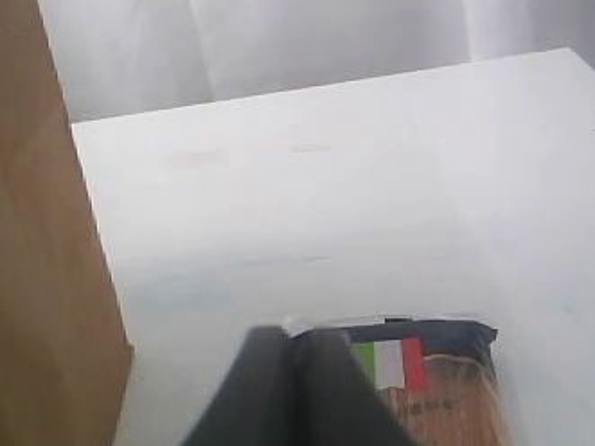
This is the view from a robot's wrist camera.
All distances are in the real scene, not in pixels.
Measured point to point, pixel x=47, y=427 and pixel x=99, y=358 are 3 in apart.
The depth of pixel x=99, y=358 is 15 in.
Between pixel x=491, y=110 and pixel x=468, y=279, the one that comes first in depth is pixel x=468, y=279.
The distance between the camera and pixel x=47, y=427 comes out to 12 in.
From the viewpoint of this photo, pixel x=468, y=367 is 15 in away.
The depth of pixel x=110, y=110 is 34 in.
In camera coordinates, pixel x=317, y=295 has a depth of 19 in.
